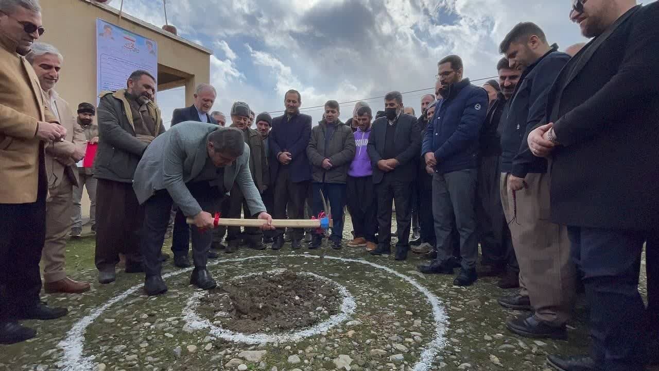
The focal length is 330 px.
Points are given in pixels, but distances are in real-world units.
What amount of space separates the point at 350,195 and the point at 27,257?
4132 millimetres

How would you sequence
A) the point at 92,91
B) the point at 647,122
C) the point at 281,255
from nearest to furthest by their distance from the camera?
the point at 647,122 → the point at 281,255 → the point at 92,91

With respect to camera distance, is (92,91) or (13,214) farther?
(92,91)

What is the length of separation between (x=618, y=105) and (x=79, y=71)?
955 cm

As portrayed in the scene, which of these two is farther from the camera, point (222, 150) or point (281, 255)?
point (281, 255)

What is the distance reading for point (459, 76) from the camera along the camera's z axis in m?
4.18

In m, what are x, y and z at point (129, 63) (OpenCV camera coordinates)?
(-5.07, -3.10, 8.43)

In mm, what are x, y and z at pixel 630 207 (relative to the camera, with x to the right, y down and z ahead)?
(1628, 118, 1798)

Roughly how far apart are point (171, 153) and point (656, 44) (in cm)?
356

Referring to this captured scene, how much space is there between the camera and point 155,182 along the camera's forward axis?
328cm

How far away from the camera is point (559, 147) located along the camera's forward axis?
2.17 meters

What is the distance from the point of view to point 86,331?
8.80 feet

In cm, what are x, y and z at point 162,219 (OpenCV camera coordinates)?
(-176, 36, 351)

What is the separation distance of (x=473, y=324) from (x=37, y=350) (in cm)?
337

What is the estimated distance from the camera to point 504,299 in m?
3.27

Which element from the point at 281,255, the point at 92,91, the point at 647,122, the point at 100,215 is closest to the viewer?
the point at 647,122

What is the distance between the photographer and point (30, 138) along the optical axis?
250cm

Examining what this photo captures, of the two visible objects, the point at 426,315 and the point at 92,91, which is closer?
the point at 426,315

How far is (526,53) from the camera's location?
9.80ft

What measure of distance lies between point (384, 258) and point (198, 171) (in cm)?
298

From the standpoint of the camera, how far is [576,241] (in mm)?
2133

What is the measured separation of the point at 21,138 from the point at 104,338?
164 centimetres

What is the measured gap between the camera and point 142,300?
10.8 feet
